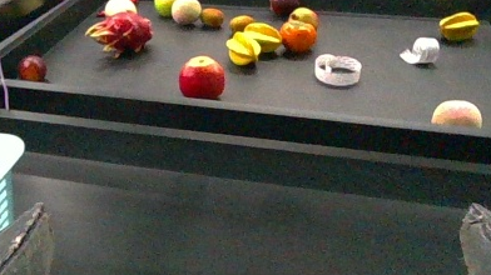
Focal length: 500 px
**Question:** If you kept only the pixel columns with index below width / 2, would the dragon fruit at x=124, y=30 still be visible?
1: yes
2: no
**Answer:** 1

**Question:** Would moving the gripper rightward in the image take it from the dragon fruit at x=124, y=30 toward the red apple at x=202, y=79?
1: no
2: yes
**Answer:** 2

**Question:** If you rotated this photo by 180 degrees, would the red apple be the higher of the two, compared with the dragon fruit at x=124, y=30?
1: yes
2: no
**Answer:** 1

